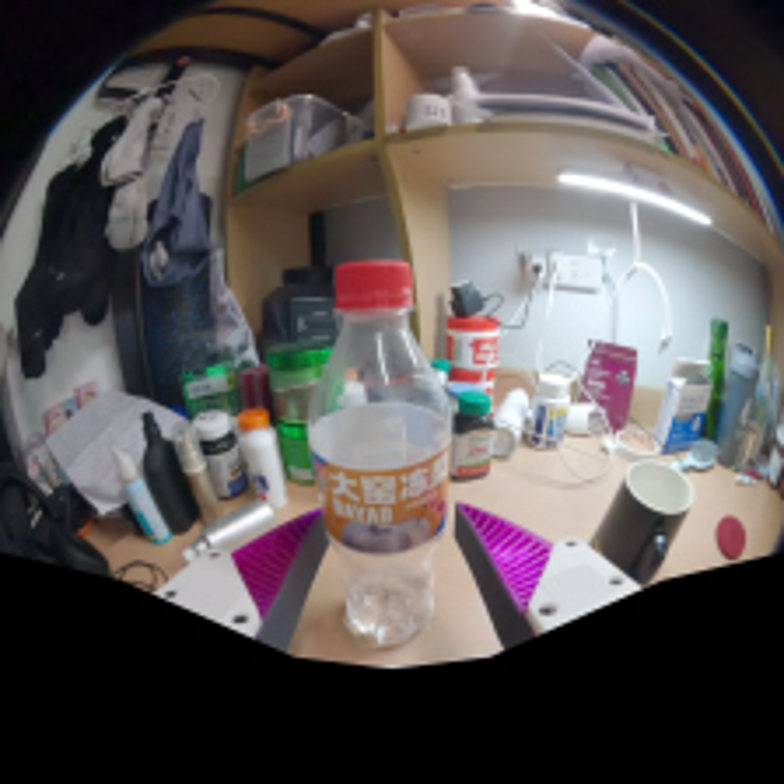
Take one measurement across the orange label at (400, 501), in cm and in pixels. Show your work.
Real span ≈ 5.3 cm
Edges: (322, 505), (445, 499)
Span in the image = √((445 - 322)² + (505 - 499)²) = 123 px
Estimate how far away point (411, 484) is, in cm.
11.3
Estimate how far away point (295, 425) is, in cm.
37.3
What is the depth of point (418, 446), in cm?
11.2
